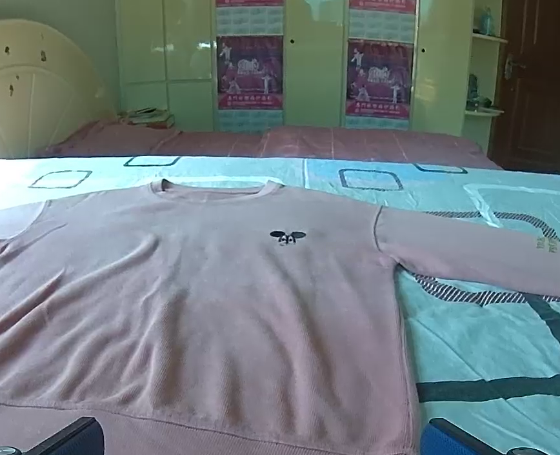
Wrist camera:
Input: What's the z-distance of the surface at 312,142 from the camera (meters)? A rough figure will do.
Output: 2.01 m
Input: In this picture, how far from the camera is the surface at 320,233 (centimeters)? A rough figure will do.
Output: 52 cm
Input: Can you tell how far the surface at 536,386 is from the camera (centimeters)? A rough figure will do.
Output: 29 cm
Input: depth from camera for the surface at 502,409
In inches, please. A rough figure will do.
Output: 11 in
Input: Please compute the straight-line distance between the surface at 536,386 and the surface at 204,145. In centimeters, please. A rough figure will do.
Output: 201 cm
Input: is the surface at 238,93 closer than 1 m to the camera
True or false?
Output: false
